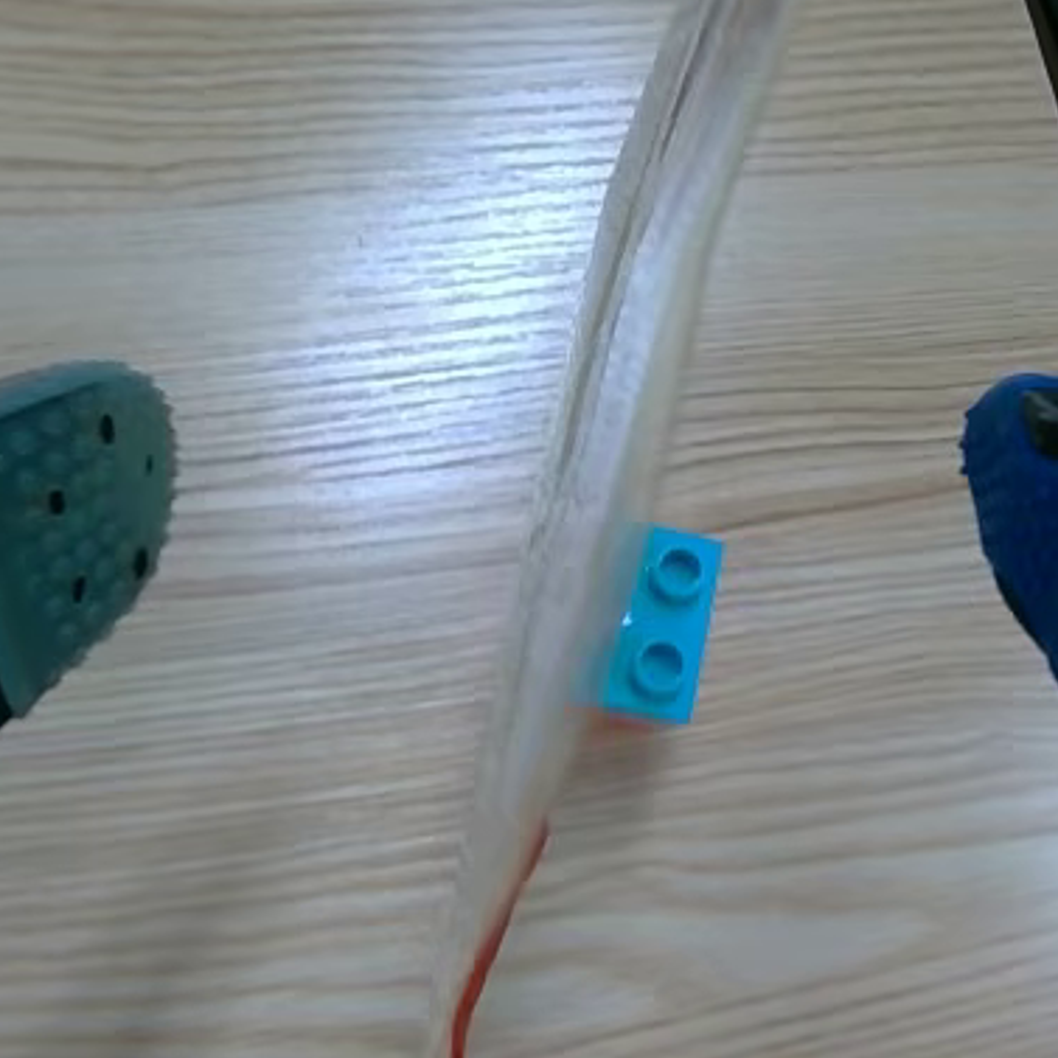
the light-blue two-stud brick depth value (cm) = 18.8
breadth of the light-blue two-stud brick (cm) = 1.5
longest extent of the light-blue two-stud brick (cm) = 3.2
